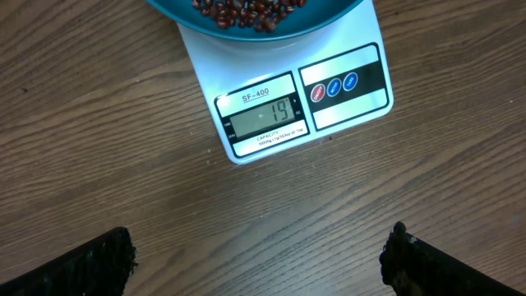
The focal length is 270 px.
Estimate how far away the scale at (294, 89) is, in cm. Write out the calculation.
True span: about 15.2 cm
Edge pixels: (205, 95), (384, 51)
Span in the image = sqrt((384 - 205)^2 + (95 - 51)^2) = 184 px
Distance from the camera = focal length * true span / span in the image = 270 * 15.2 / 184 = 22.3 cm
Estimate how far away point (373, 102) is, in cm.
22.9
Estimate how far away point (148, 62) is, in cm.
23.2
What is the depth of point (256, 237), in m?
0.261
